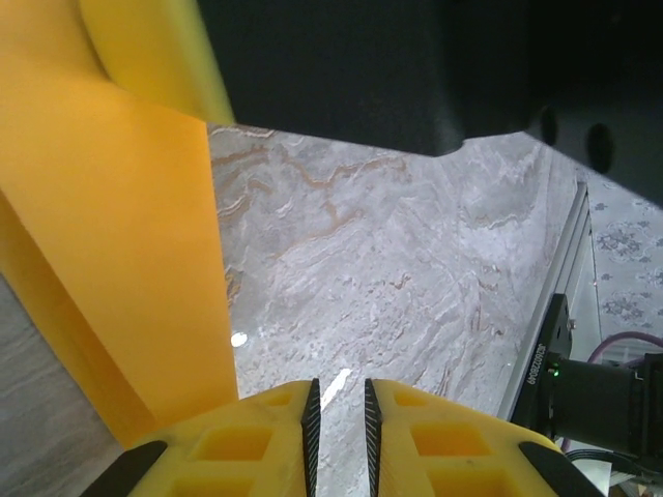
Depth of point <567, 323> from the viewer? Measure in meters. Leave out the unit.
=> 0.397
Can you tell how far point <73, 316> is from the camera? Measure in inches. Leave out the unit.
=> 3.0
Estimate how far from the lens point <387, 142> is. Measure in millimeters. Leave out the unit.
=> 60
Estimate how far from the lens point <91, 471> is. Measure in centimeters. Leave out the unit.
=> 8.1
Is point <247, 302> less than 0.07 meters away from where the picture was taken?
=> no
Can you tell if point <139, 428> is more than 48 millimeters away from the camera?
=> yes
